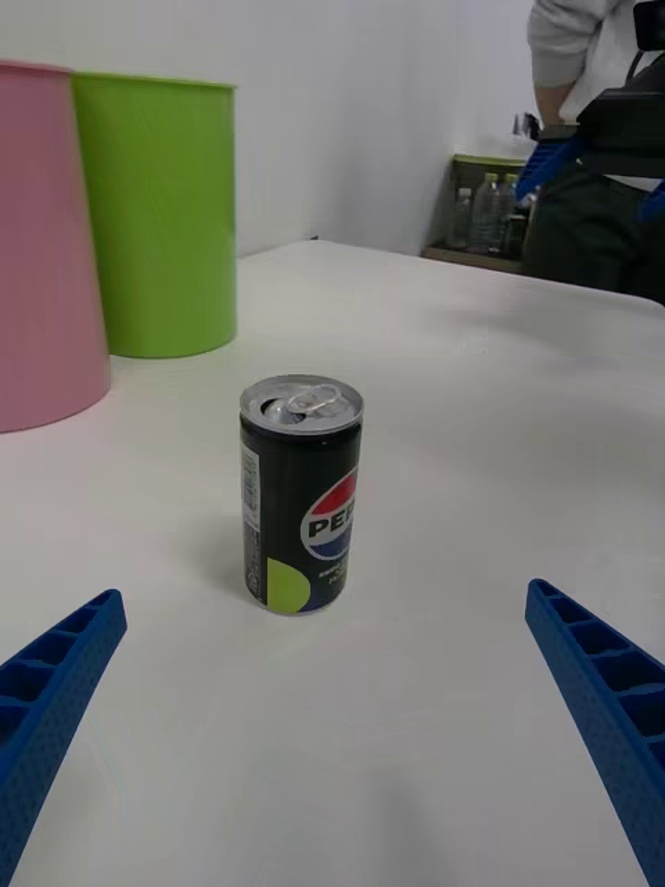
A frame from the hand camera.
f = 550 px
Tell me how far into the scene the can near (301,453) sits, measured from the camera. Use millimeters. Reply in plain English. The distance between the lens and the can near (301,453) is 212 mm.
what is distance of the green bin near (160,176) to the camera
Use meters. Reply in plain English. From where the picture was taken, the green bin near (160,176) is about 0.427 m away.
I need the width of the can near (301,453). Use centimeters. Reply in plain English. The can near (301,453) is roughly 4.8 cm across.
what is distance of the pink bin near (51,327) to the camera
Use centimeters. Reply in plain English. Along the camera's viewing axis, the pink bin near (51,327) is 37.0 cm out.
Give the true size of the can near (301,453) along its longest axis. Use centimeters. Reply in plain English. The physical length of the can near (301,453) comes to roughly 11.0 cm.
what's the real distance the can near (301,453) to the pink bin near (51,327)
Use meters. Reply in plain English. distance from the can near (301,453) to the pink bin near (51,327) is roughly 0.253 m
